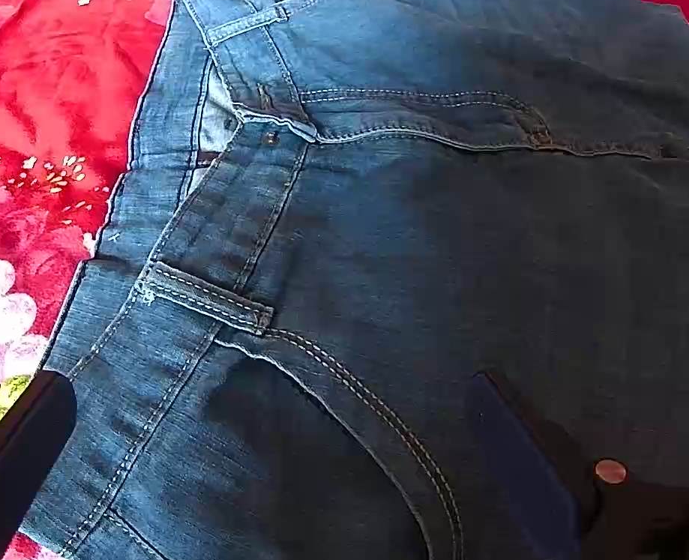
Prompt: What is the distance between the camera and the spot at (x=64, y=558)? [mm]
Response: 123

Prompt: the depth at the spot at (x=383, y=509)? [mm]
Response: 138

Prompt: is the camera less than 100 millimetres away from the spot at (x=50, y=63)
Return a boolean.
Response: false

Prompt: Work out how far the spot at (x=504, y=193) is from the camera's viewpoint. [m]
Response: 0.204

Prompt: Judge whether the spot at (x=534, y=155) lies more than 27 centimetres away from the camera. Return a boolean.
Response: false

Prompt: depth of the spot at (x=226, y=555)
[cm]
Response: 12.1

